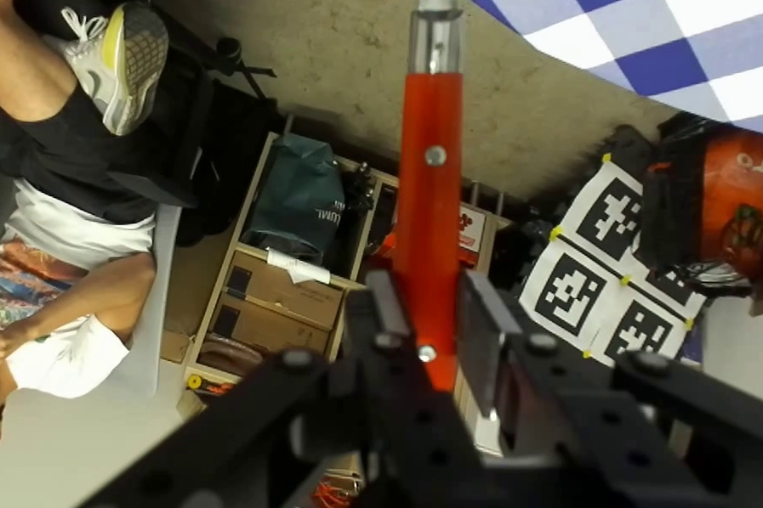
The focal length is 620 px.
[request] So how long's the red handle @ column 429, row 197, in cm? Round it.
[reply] 7 centimetres end to end.
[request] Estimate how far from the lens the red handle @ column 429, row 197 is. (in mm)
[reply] Roughly 155 millimetres.
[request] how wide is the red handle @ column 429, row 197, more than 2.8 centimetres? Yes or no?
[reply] No.
